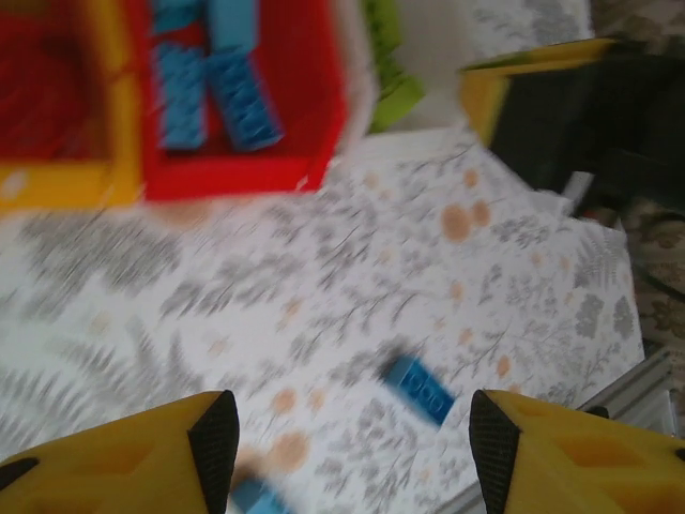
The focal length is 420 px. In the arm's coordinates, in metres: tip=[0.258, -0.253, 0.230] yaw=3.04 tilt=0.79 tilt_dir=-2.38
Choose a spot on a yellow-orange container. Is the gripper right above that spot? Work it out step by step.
Yellow-orange container: pixel (64, 187)
Where the gripper would land: (173, 344)
Error right in the picture ≈ -0.063 m
Error up in the picture ≈ 0.086 m
Picture right, in the arm's axes = (cos(yaw), sin(yaw)) = (cos(3.04), sin(3.04)) = (-0.995, 0.101)
Picture up, in the arm's axes = (-sin(yaw), cos(yaw)) = (-0.101, -0.995)
Move = error right × picture right + error up × picture up = -0.063 × (-0.995, 0.101) + 0.086 × (-0.101, -0.995) = (0.054, -0.092) m
Target = tip + move = (0.258, -0.253) + (0.054, -0.092) = (0.312, -0.345) m
Length of the move = √(0.054² + (-0.092)²) = 0.107 m
Lined up (within 0.02 m)? 0.107 ≥ 0.02, so no
